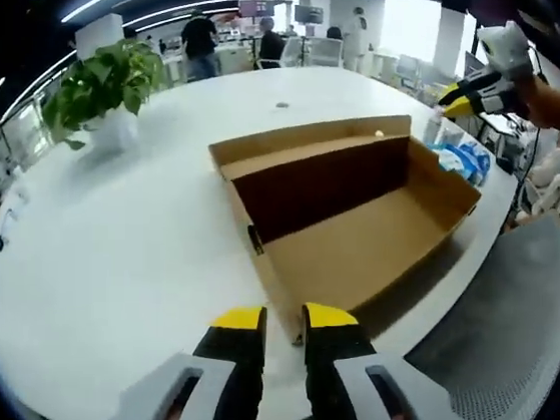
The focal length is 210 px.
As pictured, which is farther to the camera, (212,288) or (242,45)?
(242,45)

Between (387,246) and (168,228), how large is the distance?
30.4 centimetres

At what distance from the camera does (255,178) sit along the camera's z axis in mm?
216

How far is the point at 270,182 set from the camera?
0.227 m

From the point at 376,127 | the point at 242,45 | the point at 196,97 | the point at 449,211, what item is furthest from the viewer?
the point at 242,45

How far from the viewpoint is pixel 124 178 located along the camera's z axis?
0.356 m

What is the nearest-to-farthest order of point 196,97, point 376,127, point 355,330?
point 355,330
point 376,127
point 196,97

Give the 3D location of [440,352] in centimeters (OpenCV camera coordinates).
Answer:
(18.7, 16.7, 15.0)

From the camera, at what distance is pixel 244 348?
6.5 centimetres

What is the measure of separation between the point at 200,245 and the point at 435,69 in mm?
5005

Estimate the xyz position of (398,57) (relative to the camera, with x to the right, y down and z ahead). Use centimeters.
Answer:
(256.7, -336.7, 319.9)

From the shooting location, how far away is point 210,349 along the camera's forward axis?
62 millimetres

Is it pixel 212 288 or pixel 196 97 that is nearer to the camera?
pixel 212 288

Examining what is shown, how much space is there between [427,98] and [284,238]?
2788mm

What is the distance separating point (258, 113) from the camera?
0.523 meters

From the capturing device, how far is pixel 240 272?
23.5cm

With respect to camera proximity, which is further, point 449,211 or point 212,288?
point 449,211

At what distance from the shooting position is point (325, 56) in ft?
8.222

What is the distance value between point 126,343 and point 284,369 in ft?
0.605

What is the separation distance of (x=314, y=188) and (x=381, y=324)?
18.2cm

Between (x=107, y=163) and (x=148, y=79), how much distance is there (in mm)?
242

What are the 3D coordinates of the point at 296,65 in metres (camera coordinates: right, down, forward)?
(0.190, -1.823, 2.220)

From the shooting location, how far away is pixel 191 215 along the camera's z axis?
0.292 metres
